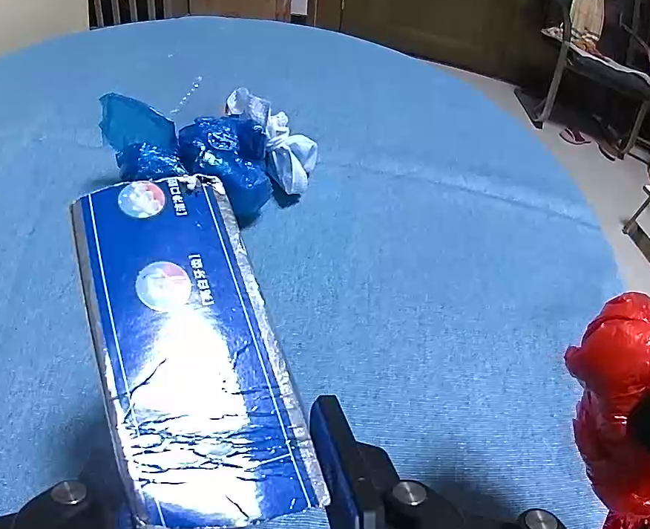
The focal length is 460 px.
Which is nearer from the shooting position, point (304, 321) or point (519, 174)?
point (304, 321)

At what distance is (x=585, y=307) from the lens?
0.30 metres

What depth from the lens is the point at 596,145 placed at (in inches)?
82.80

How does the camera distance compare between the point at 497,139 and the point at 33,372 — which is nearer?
the point at 33,372

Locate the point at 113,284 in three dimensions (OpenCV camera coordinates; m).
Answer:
(-0.045, 0.004, 0.090)

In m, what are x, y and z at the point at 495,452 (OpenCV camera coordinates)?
(0.094, 0.095, 0.215)

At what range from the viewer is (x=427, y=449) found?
0.21 meters

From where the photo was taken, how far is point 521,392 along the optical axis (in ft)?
0.80

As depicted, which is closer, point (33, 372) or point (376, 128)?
point (33, 372)

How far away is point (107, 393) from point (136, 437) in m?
0.01

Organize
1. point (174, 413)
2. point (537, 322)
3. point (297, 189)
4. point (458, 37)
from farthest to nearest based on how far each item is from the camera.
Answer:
point (458, 37) > point (297, 189) > point (537, 322) > point (174, 413)

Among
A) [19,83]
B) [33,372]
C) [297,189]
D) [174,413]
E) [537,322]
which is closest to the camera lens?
[174,413]

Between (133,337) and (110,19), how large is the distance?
232.8 centimetres

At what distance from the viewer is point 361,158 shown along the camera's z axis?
1.273 ft

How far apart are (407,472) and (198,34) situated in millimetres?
629

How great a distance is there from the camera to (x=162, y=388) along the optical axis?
82 millimetres

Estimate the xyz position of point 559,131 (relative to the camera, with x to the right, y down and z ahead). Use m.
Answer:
(1.253, -0.690, 2.101)

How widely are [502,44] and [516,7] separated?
0.831 feet

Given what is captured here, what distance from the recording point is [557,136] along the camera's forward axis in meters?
2.05

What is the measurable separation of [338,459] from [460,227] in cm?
28.2

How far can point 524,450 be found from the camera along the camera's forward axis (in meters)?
0.22

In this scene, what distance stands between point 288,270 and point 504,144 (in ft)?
1.02

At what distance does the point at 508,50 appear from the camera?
2370 mm
